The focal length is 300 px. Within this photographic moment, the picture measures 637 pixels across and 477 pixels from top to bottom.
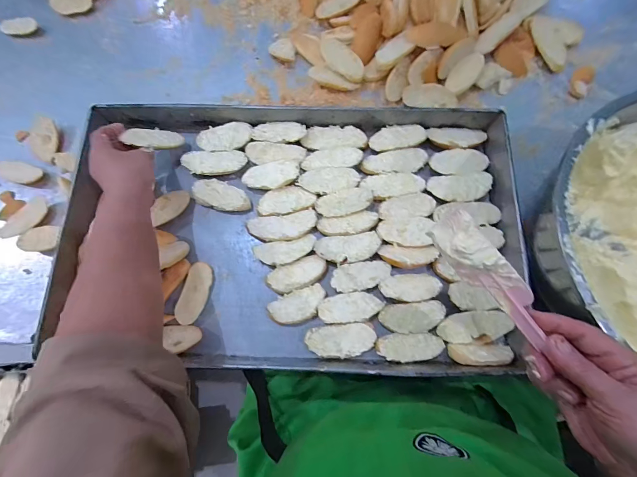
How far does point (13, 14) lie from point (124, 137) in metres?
0.433

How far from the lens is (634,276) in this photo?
368 mm

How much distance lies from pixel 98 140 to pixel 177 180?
0.116 meters

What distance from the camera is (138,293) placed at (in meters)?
0.279

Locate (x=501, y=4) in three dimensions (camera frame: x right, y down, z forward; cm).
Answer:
(31.8, -40.7, 51.7)

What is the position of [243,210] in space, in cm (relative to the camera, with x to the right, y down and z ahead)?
(-11.3, -4.2, 45.3)

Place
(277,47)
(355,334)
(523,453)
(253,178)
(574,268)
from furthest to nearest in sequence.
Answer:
(277,47) → (253,178) → (355,334) → (574,268) → (523,453)

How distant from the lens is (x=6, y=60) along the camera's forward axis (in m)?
0.529

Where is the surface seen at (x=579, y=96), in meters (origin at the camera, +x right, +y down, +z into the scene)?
(0.436, -0.238, 0.498)

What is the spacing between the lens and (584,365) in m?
0.226

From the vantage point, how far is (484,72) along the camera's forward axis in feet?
1.643

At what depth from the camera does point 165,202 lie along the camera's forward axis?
446 mm

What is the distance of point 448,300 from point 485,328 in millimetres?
58

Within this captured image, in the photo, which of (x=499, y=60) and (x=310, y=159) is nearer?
(x=310, y=159)

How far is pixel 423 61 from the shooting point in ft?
1.613

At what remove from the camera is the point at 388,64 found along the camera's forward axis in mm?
490

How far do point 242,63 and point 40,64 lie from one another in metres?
0.362

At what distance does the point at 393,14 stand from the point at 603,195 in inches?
16.54

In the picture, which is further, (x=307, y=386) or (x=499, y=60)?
(x=499, y=60)

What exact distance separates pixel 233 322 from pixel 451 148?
41.4cm

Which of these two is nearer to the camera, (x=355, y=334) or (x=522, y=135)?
(x=355, y=334)

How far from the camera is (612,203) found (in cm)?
43.2

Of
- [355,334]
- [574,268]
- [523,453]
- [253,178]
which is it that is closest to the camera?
[523,453]
